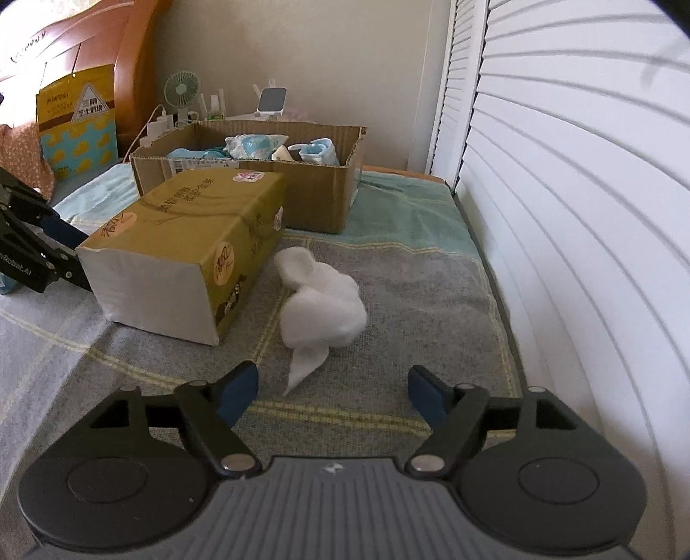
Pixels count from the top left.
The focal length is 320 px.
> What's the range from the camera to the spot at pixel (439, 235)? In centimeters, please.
The spot at pixel (439, 235) sits about 27.8 centimetres away.
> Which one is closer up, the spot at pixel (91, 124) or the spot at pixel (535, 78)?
It looks like the spot at pixel (535, 78) is nearer.
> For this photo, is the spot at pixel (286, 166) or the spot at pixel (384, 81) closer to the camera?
Closer: the spot at pixel (286, 166)
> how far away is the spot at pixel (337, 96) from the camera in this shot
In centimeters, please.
It's 80.9 centimetres away.
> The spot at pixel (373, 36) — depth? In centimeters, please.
Roughly 67.5 centimetres from the viewpoint.
